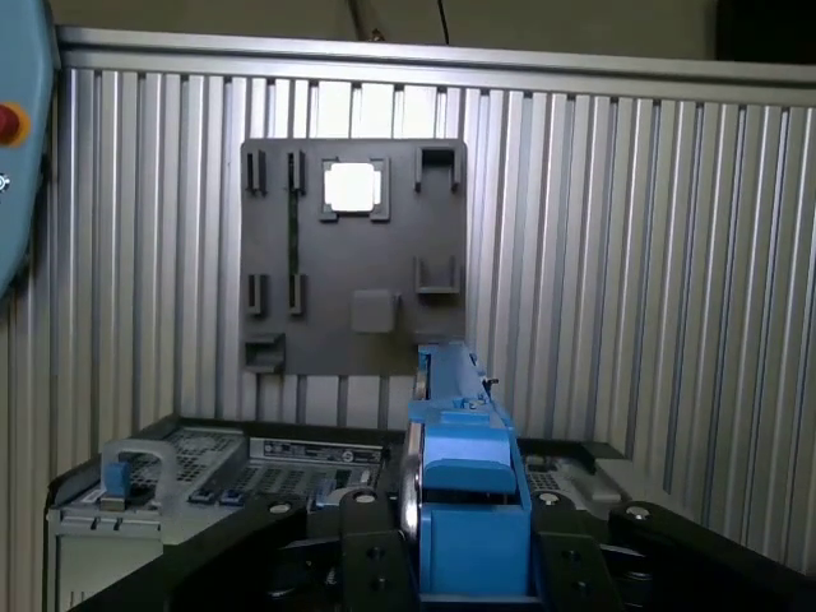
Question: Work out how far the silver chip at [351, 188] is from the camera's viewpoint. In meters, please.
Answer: About 0.44 meters from the camera.

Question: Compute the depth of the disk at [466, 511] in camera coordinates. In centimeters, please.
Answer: Roughly 10 centimeters.

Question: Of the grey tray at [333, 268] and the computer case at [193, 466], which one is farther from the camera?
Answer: The grey tray is further.

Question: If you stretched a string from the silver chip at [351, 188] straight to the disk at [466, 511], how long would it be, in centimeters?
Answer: I get 37 centimeters.

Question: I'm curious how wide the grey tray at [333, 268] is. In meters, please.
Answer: My estimate is 0.20 meters.

